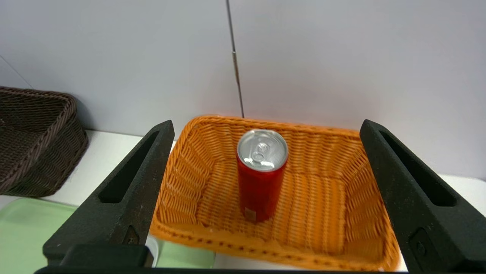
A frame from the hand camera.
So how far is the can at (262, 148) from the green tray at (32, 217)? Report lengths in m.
0.419 m
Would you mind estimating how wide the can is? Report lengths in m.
0.051 m
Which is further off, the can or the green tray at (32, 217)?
the green tray
